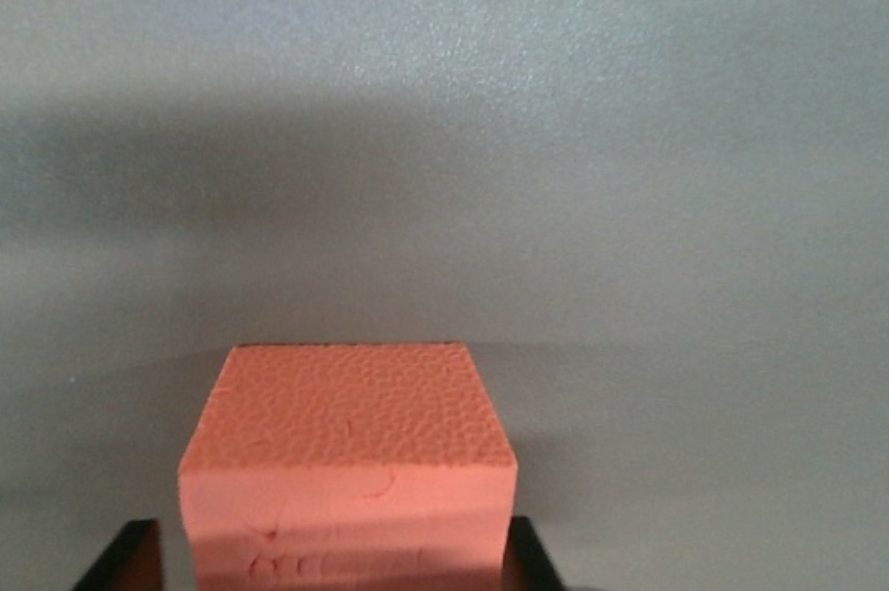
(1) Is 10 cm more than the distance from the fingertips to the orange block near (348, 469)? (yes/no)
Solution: yes
